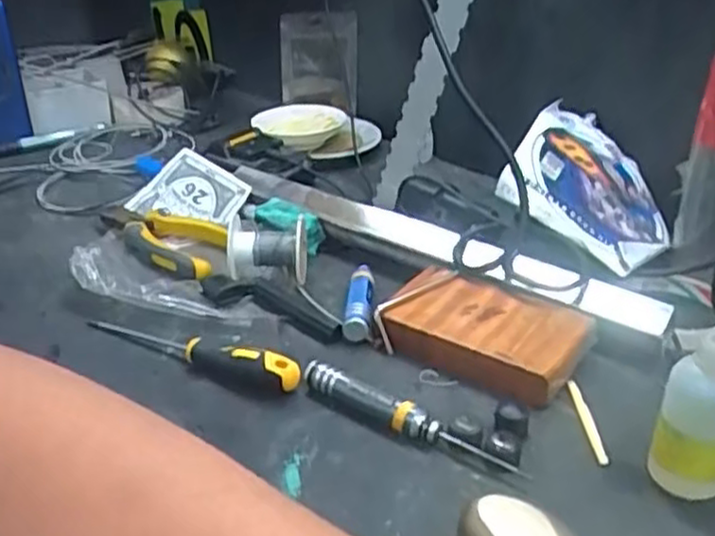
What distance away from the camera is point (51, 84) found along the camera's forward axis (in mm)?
874

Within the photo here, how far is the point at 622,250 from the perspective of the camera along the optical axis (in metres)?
0.545

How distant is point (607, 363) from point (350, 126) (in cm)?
41.5

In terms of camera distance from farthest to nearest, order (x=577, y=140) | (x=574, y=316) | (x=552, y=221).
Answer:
(x=577, y=140) → (x=552, y=221) → (x=574, y=316)

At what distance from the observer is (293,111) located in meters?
0.849

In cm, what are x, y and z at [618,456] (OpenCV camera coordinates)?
(14.0, 10.2, 41.6)

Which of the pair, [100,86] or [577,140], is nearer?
[577,140]

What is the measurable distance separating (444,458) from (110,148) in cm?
56.9

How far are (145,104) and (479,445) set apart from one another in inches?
26.52

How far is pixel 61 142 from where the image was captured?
0.828 m

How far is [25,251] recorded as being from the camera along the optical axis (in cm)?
63.8

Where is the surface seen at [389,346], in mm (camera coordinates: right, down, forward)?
(21, 53, 504)

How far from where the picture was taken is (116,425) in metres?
0.224

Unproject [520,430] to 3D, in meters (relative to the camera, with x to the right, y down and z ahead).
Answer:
(0.090, 0.091, 0.425)

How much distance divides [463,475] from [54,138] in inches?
25.85

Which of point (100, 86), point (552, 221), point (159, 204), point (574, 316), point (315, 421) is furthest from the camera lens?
point (100, 86)

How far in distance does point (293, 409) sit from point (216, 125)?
1.781 ft

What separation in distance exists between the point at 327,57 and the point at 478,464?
2.145 feet

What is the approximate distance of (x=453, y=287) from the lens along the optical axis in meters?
0.514

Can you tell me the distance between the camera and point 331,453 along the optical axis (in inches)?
16.33

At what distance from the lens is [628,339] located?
49.1 centimetres

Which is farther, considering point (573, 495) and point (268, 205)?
point (268, 205)

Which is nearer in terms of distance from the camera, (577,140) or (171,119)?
(577,140)
